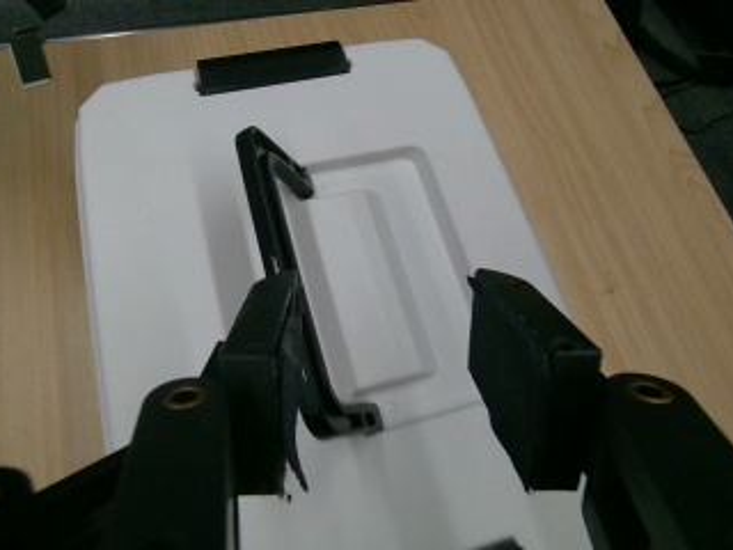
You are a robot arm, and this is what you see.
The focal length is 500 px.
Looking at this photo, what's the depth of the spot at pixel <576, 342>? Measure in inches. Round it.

~3 inches

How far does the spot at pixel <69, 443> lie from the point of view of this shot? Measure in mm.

~290 millimetres

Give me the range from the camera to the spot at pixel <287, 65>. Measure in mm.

~226 millimetres

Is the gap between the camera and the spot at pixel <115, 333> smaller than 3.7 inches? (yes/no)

no

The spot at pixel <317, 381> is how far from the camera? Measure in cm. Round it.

~14 centimetres

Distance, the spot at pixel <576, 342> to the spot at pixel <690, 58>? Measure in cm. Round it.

~163 centimetres

